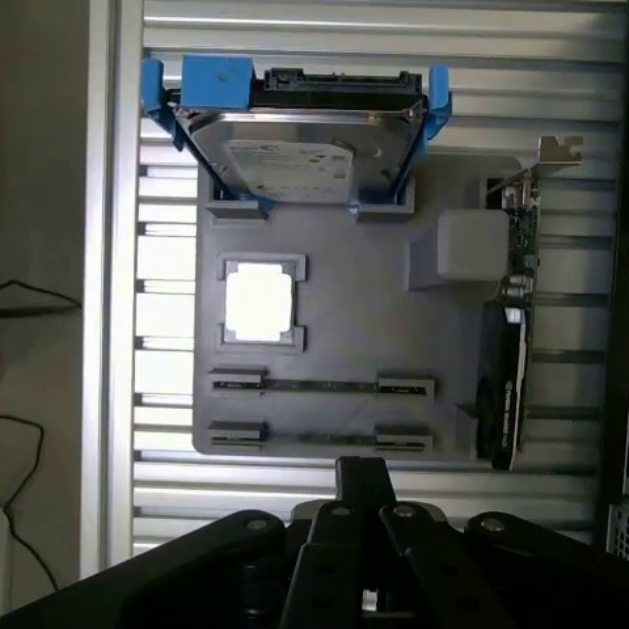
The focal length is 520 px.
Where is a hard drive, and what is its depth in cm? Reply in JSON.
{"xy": [291, 136], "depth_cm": 21.7}
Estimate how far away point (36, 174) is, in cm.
120.6
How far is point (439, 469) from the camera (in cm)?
35.9
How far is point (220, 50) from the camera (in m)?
0.354
